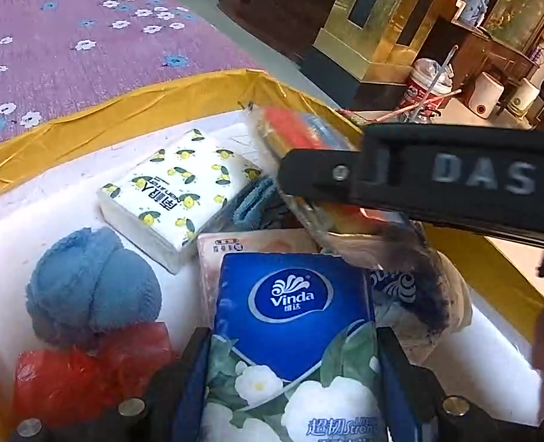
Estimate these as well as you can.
[request] Quick one: depth of point (425,397)? Write numbers in words.
[reply] Three inches
[request] Tell me how much more distant point (531,32) is than point (503,263). Write numbers in words.
[reply] One hundred eleven inches
[request] If I'm looking through this camera, how far away is point (461,62)? Write numbers in words.
[reply] Eighty-eight inches
[request] depth of point (213,147)
Write numbers in words.
[reply] Eight inches
[request] is point (300,234) behind point (508,32) depth-wise
[reply] No
[request] Kindly provide the distance between point (213,147) and point (300,234). Write numbers in words.
[reply] Three inches
